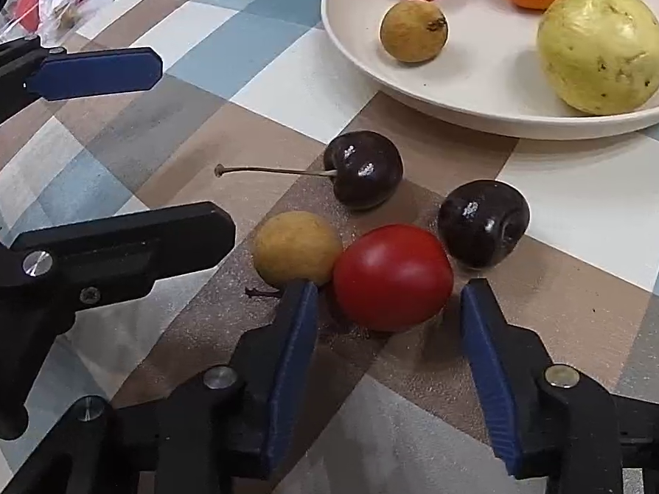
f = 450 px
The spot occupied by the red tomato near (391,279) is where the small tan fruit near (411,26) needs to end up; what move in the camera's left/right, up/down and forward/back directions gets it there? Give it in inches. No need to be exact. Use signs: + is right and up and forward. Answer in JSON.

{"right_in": 0, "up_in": -4, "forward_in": -3}

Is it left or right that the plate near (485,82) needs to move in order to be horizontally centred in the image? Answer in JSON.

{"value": "left"}

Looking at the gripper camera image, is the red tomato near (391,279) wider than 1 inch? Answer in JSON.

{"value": true}

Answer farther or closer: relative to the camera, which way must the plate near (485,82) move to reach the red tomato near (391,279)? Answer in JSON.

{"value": "closer"}

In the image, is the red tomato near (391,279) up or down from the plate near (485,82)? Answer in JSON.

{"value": "down"}

